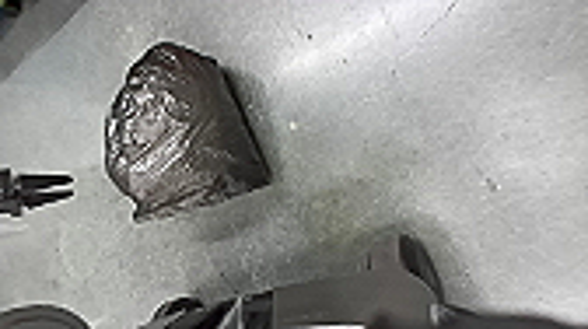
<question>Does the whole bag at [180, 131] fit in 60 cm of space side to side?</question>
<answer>yes</answer>
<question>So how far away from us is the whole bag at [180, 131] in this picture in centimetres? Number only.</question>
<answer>56.2</answer>
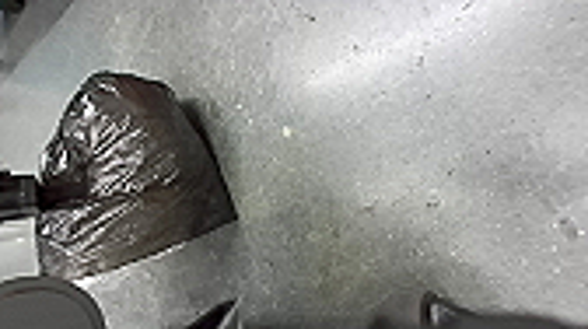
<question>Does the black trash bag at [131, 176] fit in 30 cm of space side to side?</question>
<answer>yes</answer>
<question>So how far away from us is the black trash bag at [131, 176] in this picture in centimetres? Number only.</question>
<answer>45.2</answer>
